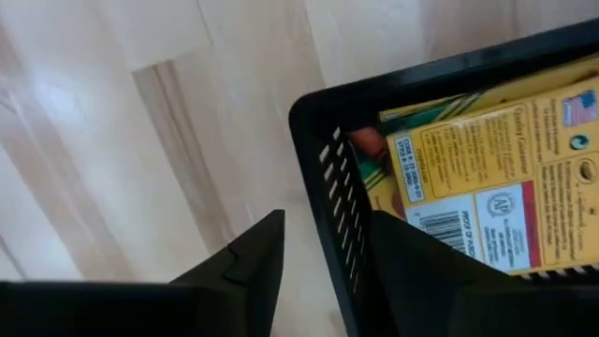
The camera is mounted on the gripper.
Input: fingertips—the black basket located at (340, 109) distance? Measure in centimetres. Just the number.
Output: 4.1
